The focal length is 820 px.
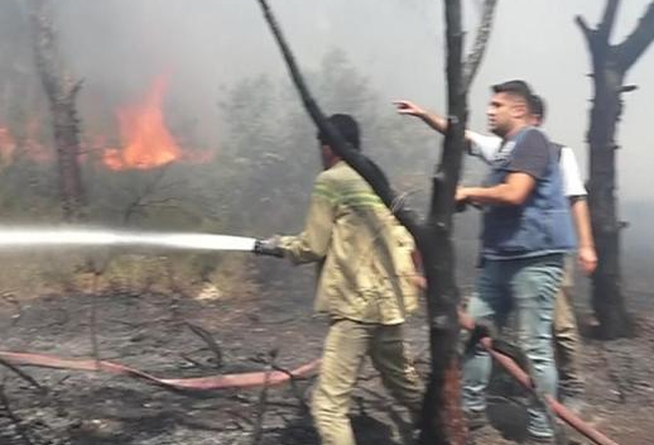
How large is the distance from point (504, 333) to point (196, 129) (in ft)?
22.8

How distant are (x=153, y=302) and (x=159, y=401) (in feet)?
8.26

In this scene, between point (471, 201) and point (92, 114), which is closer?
point (471, 201)

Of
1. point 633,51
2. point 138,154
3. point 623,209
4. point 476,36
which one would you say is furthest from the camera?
point 623,209

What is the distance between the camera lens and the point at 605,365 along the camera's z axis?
508cm

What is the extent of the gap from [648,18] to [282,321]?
135 inches

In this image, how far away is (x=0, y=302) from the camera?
6.80 m

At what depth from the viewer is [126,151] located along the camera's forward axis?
32.5 feet

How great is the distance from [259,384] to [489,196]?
5.74ft

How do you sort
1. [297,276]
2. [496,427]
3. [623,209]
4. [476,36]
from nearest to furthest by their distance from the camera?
1. [476,36]
2. [496,427]
3. [297,276]
4. [623,209]

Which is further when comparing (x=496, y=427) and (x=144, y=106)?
(x=144, y=106)

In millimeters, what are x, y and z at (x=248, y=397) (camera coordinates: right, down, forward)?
(-425, 942, 4454)

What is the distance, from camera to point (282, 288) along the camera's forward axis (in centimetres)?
741

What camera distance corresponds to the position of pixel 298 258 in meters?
3.41

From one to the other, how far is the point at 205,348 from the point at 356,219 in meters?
2.46

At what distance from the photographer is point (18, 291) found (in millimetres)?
6994

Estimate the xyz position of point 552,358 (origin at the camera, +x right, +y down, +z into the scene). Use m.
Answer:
(1.04, 0.62, 3.79)

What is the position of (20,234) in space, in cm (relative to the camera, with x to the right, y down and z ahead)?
(-286, 11, 769)

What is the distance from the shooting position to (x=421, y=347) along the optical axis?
5.40 metres

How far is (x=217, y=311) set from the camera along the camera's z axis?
22.1 ft

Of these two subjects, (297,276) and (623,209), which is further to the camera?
(623,209)

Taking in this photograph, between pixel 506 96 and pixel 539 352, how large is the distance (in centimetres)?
119

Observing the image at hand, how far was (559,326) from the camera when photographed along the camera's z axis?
14.2ft
